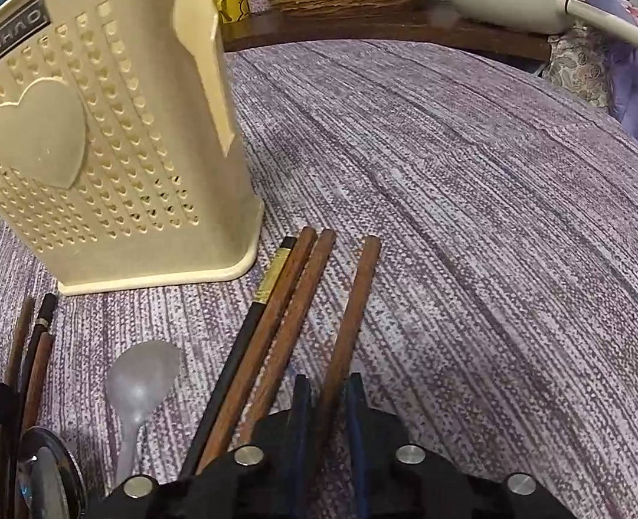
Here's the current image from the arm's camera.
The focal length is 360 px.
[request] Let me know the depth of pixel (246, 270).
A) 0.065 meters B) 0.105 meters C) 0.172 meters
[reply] C)
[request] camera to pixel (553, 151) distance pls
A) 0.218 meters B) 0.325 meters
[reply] A)
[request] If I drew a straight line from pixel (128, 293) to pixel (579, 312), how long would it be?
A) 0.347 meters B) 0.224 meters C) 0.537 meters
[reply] B)
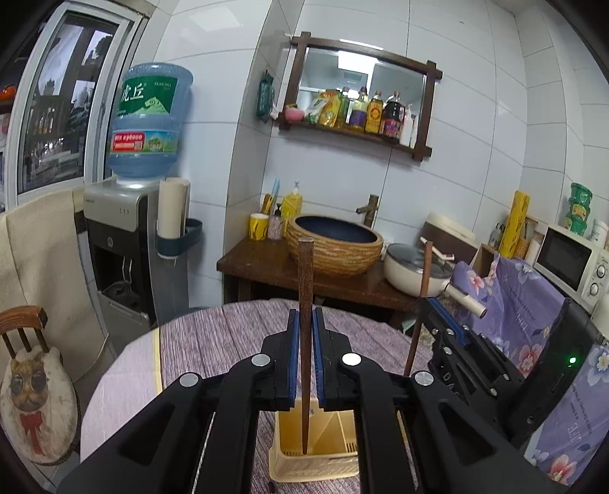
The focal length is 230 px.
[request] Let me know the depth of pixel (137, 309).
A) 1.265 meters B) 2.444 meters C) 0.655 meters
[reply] C)
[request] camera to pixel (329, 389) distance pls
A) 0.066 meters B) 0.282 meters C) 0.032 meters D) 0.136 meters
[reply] A)
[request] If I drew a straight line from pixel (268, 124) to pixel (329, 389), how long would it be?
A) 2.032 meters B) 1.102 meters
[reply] B)
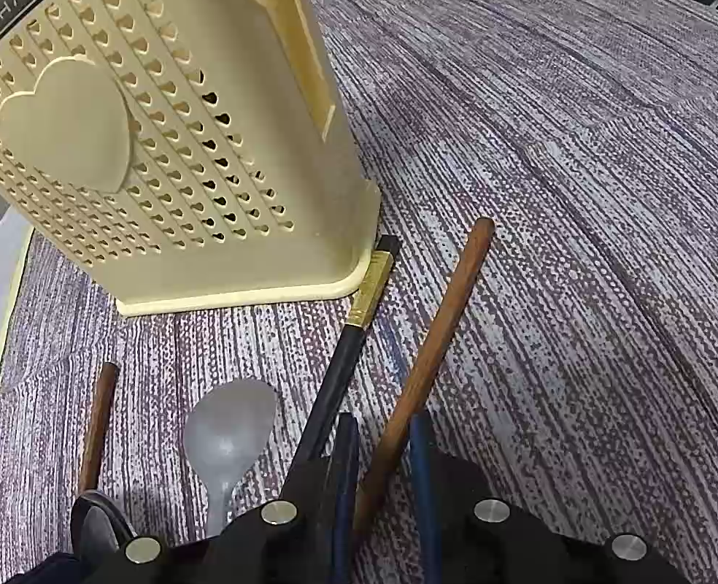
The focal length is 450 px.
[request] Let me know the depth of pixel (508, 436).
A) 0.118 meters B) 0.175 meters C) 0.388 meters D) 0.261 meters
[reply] A)
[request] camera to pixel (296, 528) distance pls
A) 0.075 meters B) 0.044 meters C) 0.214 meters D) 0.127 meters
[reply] A)
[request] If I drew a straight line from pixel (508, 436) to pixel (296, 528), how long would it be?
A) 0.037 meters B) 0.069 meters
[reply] B)
